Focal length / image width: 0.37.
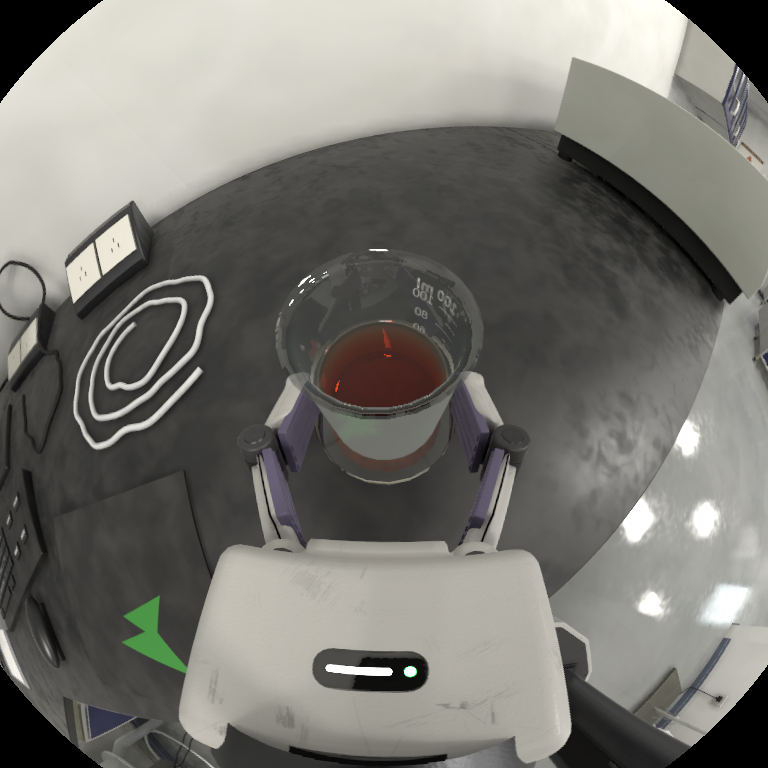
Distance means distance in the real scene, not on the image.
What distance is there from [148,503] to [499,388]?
1.027ft

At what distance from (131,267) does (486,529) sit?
518 mm

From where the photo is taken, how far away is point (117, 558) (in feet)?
0.486

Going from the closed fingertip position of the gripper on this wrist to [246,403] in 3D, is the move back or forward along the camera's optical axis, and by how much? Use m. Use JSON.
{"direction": "forward", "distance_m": 0.077}

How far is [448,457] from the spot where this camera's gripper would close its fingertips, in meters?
0.084

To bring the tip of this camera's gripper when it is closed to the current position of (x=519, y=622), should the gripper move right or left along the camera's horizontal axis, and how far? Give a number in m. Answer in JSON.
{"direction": "right", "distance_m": 0.024}

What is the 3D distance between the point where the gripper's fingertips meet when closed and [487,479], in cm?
6.6

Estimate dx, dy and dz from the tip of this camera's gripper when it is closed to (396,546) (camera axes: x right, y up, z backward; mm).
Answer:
(3, -27, 80)

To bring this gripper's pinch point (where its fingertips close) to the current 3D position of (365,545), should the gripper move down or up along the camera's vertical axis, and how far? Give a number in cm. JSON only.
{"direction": "down", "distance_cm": 2.7}

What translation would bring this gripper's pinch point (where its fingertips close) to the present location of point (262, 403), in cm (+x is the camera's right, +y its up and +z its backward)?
(-9.6, -0.6, -7.7)

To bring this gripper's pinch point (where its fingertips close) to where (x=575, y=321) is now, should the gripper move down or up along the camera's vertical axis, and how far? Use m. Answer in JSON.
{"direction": "up", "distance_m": 0.072}

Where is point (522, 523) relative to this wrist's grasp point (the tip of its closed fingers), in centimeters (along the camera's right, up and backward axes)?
(9.8, -8.9, -3.4)

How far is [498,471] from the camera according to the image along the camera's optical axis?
8.4 cm

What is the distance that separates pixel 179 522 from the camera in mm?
169

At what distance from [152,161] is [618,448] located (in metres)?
0.760

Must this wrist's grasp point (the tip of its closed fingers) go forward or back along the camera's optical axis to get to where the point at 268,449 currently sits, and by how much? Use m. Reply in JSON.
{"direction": "back", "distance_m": 0.042}

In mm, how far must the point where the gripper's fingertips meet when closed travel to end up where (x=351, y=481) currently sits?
80

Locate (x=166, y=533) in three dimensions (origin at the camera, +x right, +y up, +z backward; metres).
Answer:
(-0.178, -0.122, -0.164)

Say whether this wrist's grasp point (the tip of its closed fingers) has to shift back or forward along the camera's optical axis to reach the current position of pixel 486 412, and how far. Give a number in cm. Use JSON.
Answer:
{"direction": "back", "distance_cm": 2.8}

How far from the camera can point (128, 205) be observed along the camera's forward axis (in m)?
0.267
